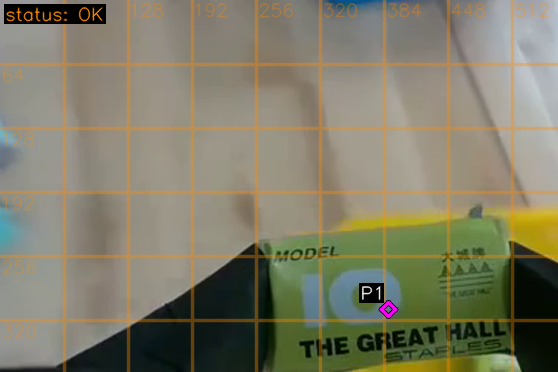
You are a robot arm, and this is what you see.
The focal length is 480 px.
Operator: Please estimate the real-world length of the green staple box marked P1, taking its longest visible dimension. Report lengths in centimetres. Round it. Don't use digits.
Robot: Five centimetres.
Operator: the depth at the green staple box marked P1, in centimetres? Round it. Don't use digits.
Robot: Nine centimetres.
